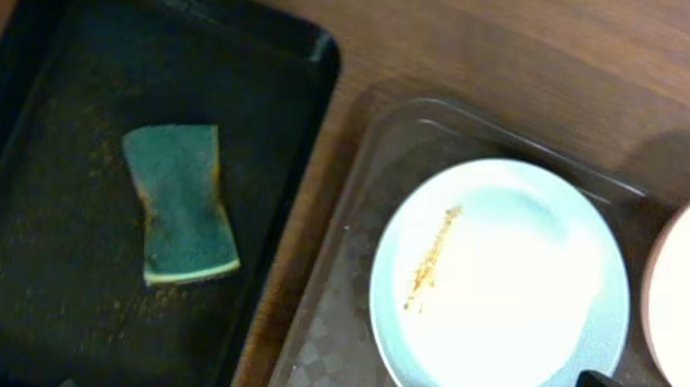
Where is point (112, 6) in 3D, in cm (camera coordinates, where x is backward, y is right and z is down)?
(-33.3, -15.5, -12.4)

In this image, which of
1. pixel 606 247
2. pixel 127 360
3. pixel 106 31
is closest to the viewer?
pixel 127 360

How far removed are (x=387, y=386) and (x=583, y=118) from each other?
25.4 cm

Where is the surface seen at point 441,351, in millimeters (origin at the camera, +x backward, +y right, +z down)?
(-339, 67, 109)

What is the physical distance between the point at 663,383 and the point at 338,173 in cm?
29.2

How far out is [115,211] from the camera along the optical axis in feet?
1.022

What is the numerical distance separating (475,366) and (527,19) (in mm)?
269

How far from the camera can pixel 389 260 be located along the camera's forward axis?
339 millimetres

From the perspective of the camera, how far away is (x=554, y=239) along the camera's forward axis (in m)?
0.370

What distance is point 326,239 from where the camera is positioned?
0.335 metres

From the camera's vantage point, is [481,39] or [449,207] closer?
[449,207]

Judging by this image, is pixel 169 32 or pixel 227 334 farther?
pixel 169 32

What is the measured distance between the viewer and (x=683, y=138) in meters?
0.412

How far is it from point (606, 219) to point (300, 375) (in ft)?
0.845

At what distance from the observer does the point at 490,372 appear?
0.344 metres

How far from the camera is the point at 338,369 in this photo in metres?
0.324

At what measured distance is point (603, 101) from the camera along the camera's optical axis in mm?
403

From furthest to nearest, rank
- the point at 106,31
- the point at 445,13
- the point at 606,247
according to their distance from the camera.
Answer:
the point at 445,13
the point at 606,247
the point at 106,31

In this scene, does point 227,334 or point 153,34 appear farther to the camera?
point 153,34

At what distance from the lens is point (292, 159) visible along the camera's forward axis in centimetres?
33.9

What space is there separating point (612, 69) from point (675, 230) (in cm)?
13.8

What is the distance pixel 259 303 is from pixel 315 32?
0.569 feet

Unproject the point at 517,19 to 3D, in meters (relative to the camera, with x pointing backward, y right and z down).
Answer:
(-0.399, 0.134, -0.135)
